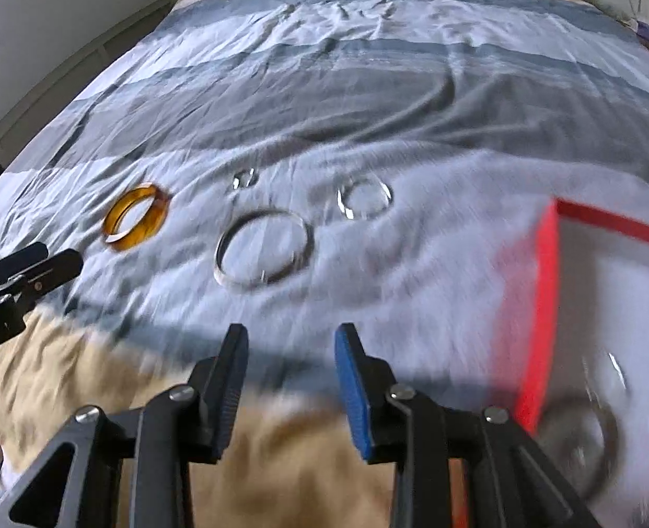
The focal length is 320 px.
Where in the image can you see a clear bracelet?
(364, 198)

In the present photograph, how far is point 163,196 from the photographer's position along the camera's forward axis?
0.268 m

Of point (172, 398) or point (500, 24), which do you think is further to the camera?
point (500, 24)

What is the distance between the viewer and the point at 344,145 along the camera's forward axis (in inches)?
10.27

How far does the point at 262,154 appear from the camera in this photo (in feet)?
0.888

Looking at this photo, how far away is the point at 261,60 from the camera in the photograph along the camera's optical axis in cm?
40.1

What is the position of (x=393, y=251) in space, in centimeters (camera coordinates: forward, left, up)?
(20.2, -4.4, 0.8)

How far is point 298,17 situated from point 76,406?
2.373 ft

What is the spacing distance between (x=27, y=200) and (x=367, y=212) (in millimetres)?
518

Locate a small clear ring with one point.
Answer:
(245, 179)

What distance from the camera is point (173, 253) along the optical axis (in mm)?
232

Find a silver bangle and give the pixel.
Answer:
(265, 247)

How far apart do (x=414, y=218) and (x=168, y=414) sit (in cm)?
19.0

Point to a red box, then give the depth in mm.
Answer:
(541, 313), 140 mm

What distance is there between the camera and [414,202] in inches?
8.64

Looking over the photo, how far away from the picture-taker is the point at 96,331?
20.6 centimetres

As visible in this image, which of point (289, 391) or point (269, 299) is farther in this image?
point (269, 299)

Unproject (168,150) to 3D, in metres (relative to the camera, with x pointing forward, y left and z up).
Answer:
(0.312, 0.173, 0.126)

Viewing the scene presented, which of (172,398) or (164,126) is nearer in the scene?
(172,398)

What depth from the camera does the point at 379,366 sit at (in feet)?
0.323

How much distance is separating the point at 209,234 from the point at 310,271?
89 mm
